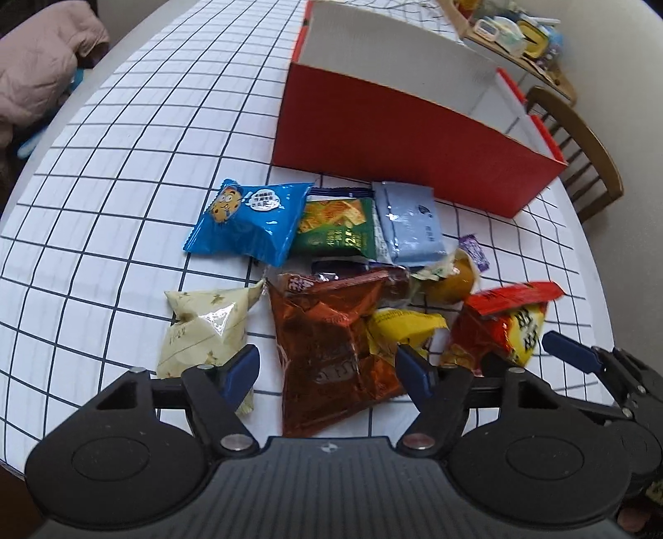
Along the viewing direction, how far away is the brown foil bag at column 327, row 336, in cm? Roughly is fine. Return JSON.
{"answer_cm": 17}
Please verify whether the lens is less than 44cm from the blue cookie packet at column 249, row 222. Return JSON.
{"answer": true}
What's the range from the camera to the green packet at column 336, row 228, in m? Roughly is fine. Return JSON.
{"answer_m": 0.22}
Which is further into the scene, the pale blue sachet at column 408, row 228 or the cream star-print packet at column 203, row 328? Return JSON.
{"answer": "pale blue sachet"}
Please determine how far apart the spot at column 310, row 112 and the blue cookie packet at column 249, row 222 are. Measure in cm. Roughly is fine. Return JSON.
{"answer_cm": 10}
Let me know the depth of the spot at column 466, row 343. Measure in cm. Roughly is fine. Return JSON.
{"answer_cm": 21}
